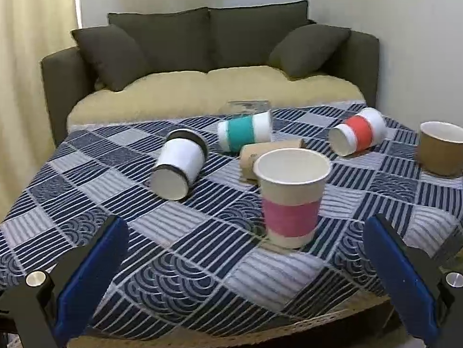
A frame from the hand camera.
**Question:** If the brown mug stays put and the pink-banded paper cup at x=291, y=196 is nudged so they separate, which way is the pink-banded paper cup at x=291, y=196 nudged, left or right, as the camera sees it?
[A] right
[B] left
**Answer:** [B]

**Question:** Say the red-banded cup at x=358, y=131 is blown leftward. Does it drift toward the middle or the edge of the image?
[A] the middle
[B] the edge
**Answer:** [A]

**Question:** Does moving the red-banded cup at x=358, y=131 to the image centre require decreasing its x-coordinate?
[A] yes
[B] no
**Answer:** [A]

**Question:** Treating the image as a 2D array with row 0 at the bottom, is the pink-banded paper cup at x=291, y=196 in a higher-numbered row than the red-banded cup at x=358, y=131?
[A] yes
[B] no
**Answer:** [B]

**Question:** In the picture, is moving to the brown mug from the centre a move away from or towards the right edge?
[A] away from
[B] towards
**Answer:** [B]

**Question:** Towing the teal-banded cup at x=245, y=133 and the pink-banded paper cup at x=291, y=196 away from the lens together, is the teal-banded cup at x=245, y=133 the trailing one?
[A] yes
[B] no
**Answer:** [B]

